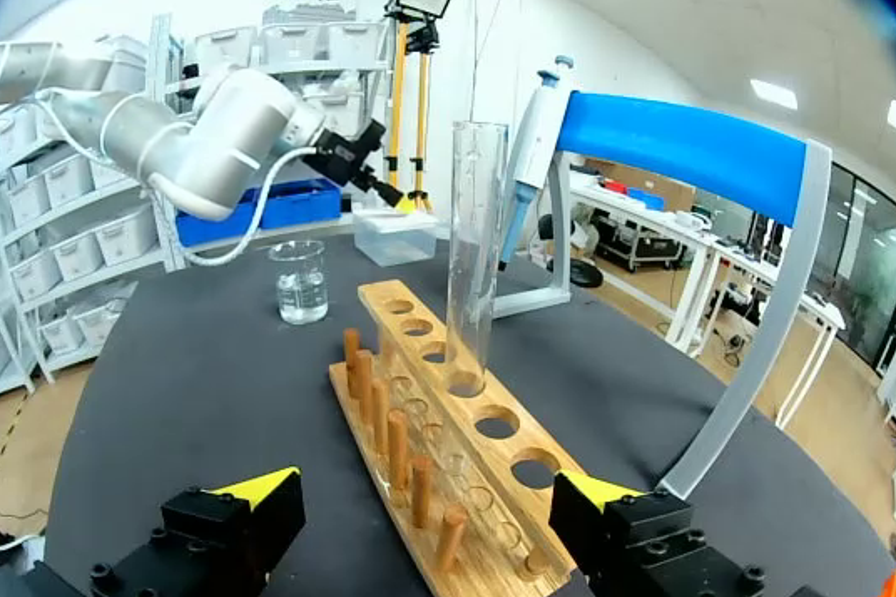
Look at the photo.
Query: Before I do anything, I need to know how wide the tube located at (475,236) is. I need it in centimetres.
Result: 1.9 cm
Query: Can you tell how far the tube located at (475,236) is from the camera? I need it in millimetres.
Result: 128 mm
